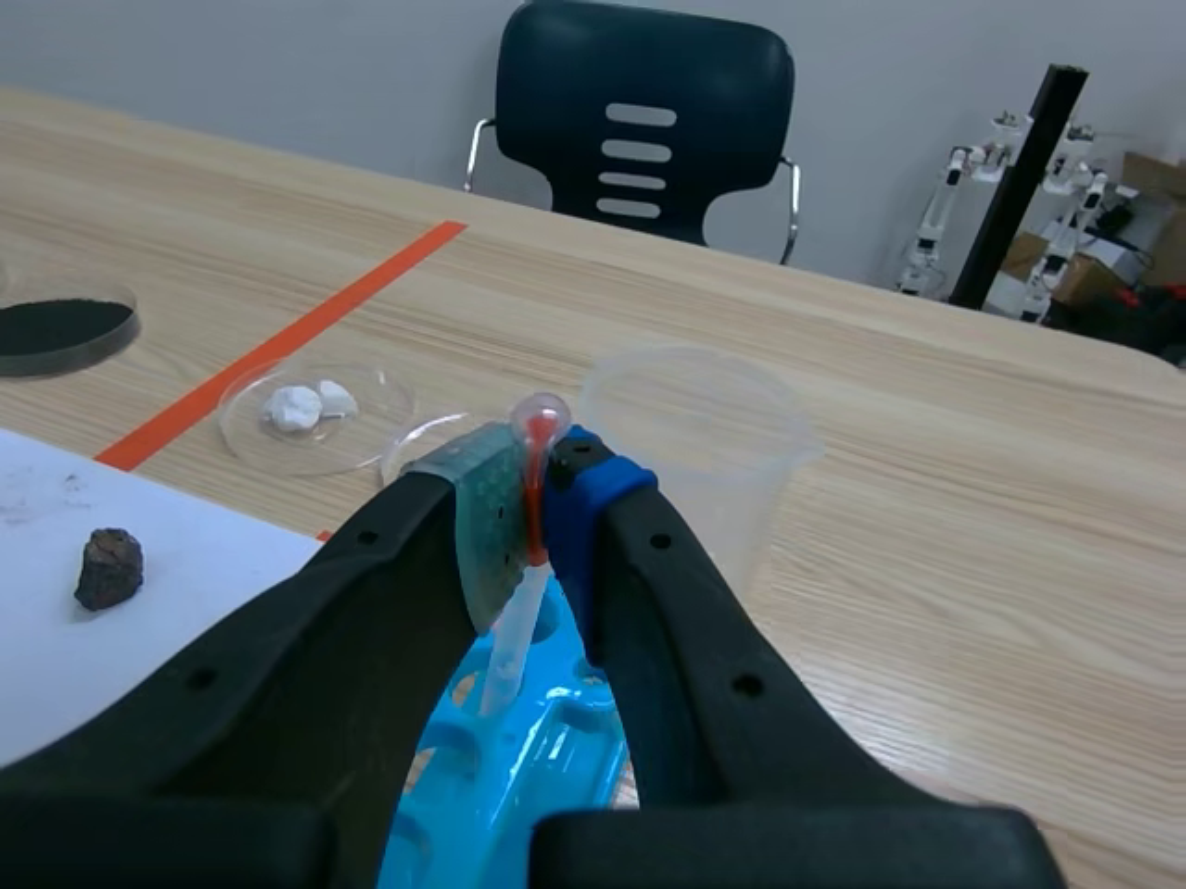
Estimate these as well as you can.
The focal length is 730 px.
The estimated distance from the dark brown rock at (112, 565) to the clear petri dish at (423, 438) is 14.0 centimetres.
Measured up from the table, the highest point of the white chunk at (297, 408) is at 1.7 centimetres.
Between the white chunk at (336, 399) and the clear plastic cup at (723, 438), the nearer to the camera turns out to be the clear plastic cup.
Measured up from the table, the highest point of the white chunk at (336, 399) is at 1.5 centimetres.
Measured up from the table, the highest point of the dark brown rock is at 2.4 centimetres.
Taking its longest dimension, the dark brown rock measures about 2.8 centimetres.
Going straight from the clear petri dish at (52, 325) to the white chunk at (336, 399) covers 17.9 centimetres.
